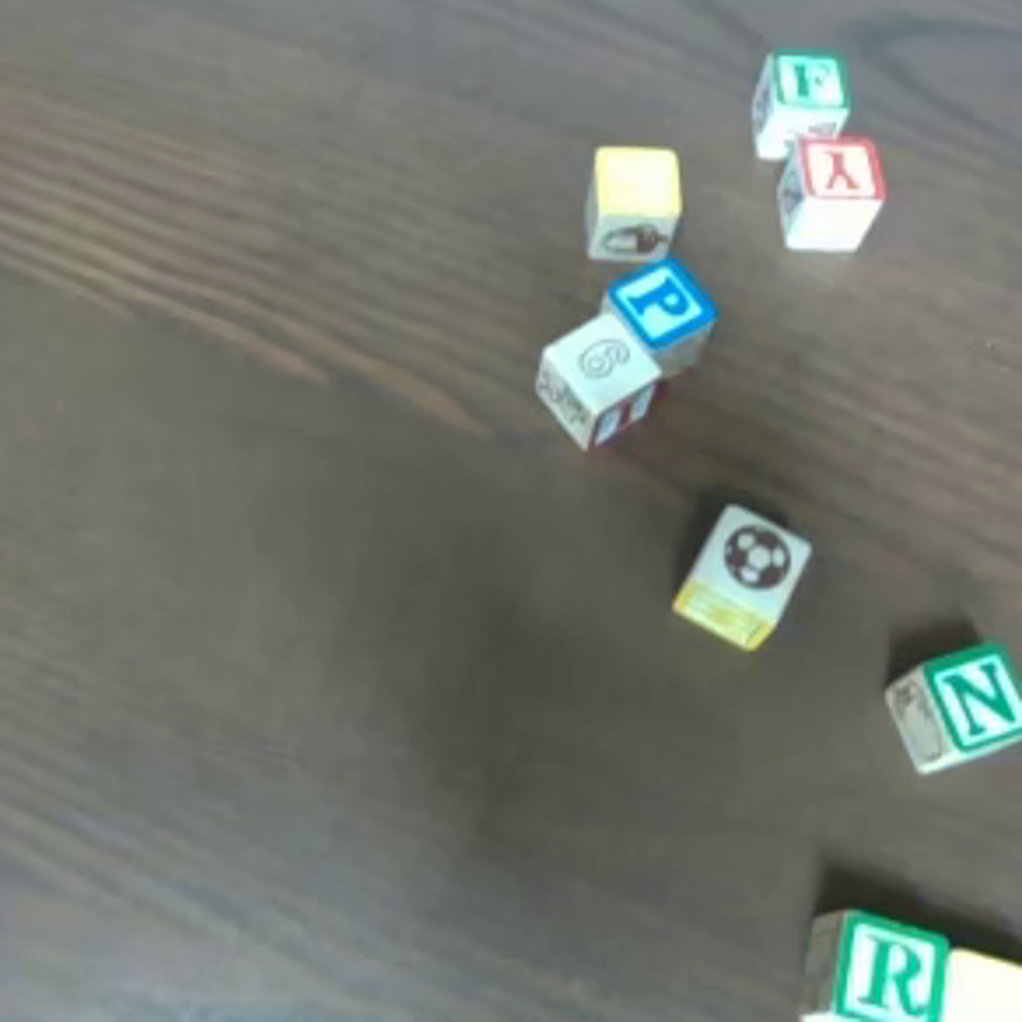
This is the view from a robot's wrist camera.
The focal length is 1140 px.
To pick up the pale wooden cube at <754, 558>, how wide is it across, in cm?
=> 2.9 cm
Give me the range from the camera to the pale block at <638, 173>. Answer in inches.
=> 16.5 in
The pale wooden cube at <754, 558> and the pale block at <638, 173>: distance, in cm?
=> 15.3 cm
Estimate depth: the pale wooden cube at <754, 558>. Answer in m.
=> 0.356 m
